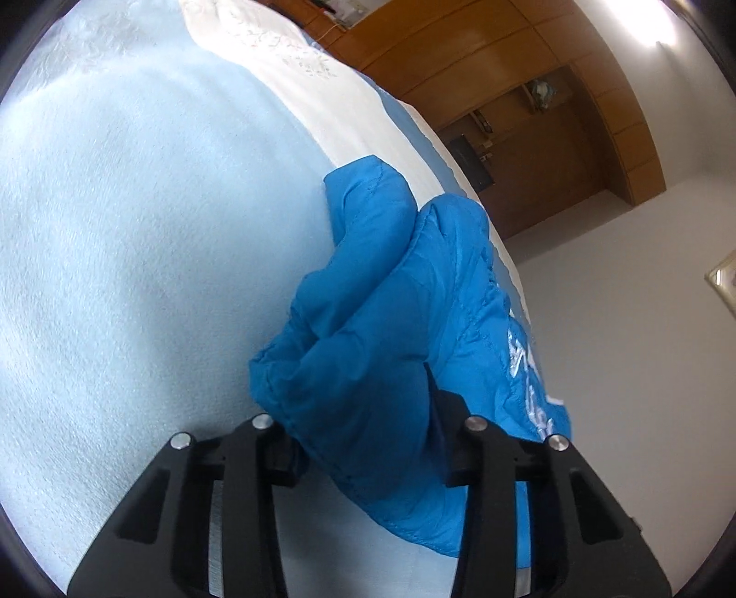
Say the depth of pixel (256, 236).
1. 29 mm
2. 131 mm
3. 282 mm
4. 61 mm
2
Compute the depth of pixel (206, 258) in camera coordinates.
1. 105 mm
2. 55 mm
1
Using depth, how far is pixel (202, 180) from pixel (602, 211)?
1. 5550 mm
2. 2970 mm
2
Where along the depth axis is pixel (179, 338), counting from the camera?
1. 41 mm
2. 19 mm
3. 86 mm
3
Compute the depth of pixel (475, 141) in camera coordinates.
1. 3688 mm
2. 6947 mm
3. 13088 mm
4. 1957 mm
4
